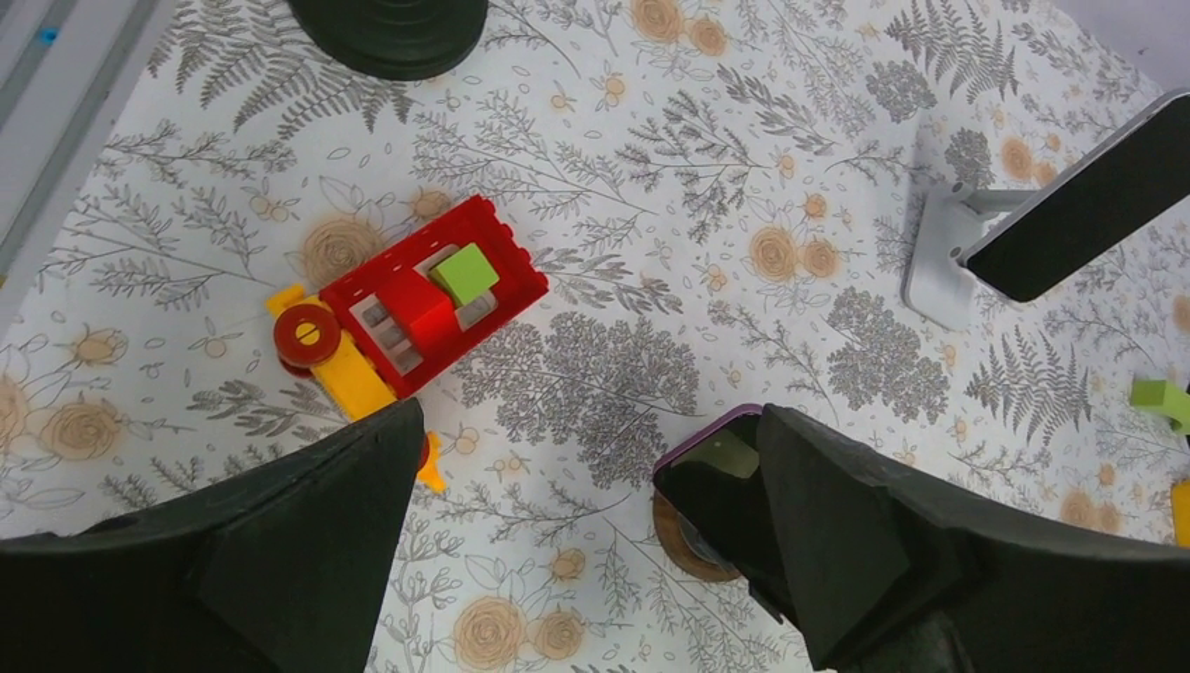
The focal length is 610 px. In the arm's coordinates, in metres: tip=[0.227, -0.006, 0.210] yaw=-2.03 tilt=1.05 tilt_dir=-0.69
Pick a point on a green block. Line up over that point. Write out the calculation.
Green block: at (465, 276)
Where the gripper would land: (463, 420)
Gap right in the image ≈ -0.007 m
Gap up in the image ≈ 0.075 m
Image right, in the arm's axes = (cos(yaw), sin(yaw)) = (cos(-2.03), sin(-2.03)) = (-0.443, -0.896)
Image up, in the arm's axes = (-sin(yaw), cos(yaw)) = (0.896, -0.443)
Move = gap right × image right + gap up × image up = -0.007 × (-0.443, -0.896) + 0.075 × (0.896, -0.443) = (0.070, -0.027) m
Goal = tip + move = (0.227, -0.006) + (0.070, -0.027) = (0.297, -0.033) m
Length of the move = √(0.070² + (-0.027)²) = 0.075 m
Lined up before moving (within 0.02 m)? 0.075 ≥ 0.02, so no
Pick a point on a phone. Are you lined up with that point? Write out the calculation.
Phone: at (1126, 182)
Where the gripper would land: (463, 420)
Gap right in the image ≈ 0.377 m
Gap up in the image ≈ 0.144 m
Image right, in the arm's axes = (cos(yaw), sin(yaw)) = (cos(-2.03), sin(-2.03)) = (-0.443, -0.896)
Image up, in the arm's axes = (-sin(yaw), cos(yaw)) = (0.896, -0.443)
Move = gap right × image right + gap up × image up = 0.377 × (-0.443, -0.896) + 0.144 × (0.896, -0.443) = (-0.038, -0.402) m
Goal = tip + move = (0.227, -0.006) + (-0.038, -0.402) = (0.189, -0.408) m
Length of the move = √((-0.038)² + (-0.402)²) = 0.404 m
Lined up (within 0.02 m)? 0.404 ≥ 0.02, so no
